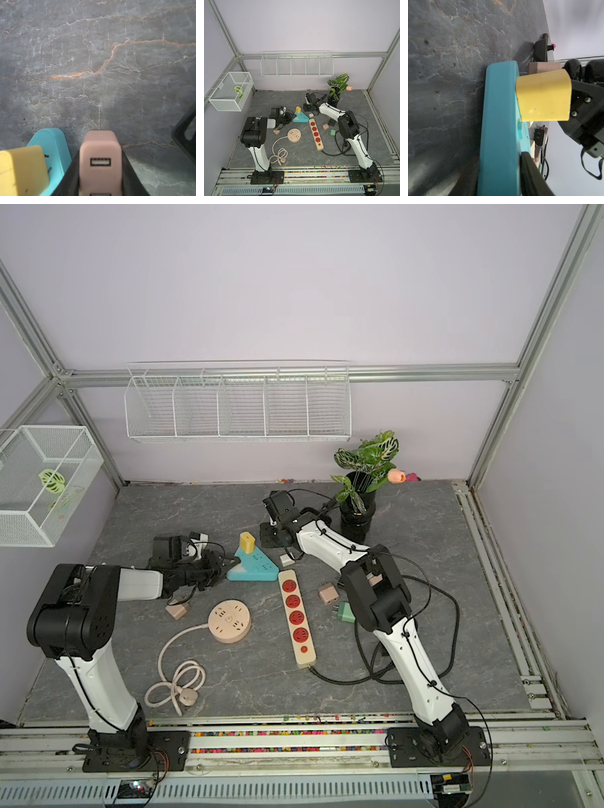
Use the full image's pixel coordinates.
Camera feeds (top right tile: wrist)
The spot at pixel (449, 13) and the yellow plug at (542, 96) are 9.0 cm apart.
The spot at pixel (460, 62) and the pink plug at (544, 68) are 9.2 cm apart.
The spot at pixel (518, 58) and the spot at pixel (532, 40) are 9.5 cm apart.
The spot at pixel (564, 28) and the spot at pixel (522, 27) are 37.6 cm apart.
